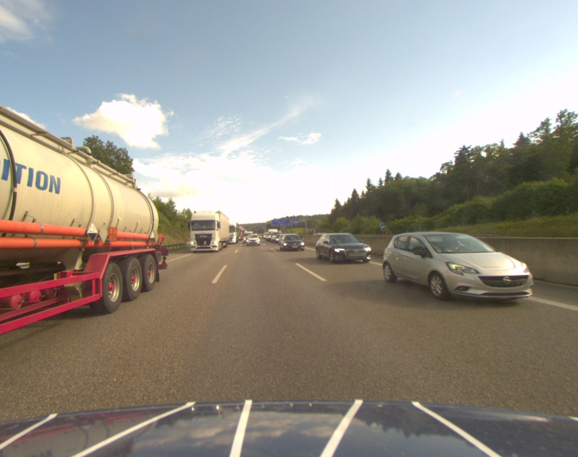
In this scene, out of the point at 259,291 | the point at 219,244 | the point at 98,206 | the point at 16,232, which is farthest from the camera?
the point at 219,244

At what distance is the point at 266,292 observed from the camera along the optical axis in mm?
9164

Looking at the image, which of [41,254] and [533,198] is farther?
[533,198]

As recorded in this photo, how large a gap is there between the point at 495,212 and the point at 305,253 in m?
40.2

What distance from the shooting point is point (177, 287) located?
10.3 m

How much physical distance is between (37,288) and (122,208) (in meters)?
2.50

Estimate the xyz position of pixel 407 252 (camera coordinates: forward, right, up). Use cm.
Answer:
(901, 302, -65)

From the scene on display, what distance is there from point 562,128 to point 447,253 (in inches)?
3823

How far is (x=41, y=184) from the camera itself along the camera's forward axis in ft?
14.5

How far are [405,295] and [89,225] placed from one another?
7.46 m

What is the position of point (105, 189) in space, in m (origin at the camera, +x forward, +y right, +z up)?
(6.86, -4.13, 0.86)

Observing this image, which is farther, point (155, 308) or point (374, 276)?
point (374, 276)

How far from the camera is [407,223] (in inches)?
3271

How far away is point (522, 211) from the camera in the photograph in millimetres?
47860

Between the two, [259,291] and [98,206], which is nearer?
[98,206]

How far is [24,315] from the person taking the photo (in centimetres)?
474

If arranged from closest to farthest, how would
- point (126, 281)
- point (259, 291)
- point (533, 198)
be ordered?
point (126, 281) → point (259, 291) → point (533, 198)

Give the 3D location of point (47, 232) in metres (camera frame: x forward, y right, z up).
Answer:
(4.68, -3.81, -0.06)

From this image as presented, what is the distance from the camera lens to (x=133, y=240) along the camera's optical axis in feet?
25.3

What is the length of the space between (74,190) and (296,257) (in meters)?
16.9

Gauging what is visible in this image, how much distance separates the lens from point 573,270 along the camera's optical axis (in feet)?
30.0

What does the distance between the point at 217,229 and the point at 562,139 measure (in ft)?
296

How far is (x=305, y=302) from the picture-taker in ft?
25.4
